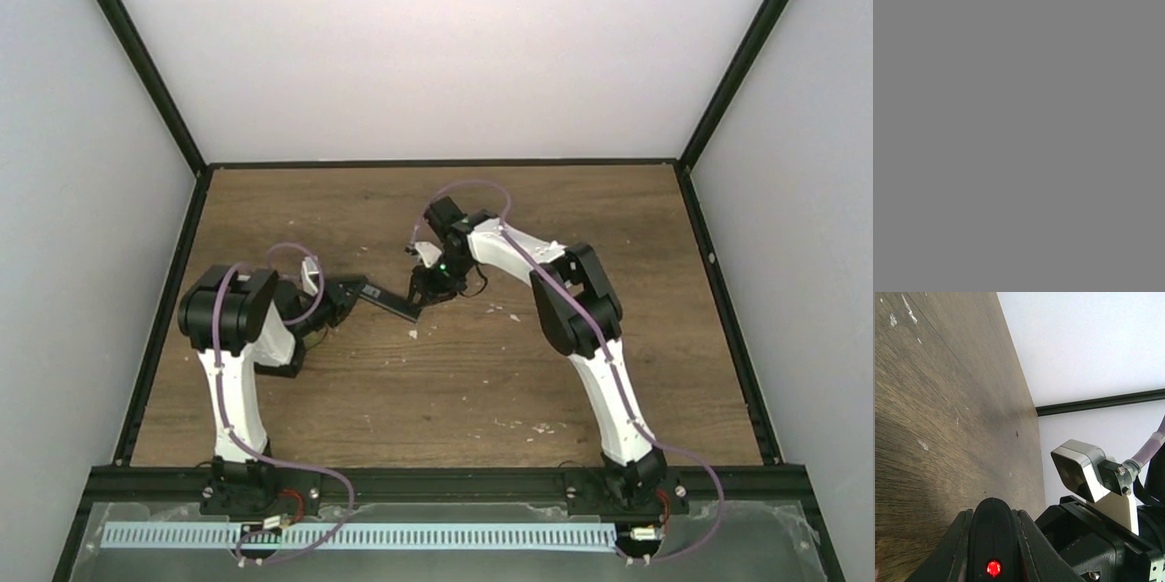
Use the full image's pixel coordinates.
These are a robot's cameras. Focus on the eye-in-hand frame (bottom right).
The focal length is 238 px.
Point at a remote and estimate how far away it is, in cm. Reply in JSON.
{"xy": [991, 540], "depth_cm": 7.1}
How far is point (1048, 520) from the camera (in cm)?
20.9
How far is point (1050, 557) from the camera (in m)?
0.061
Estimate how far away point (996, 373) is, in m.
0.306
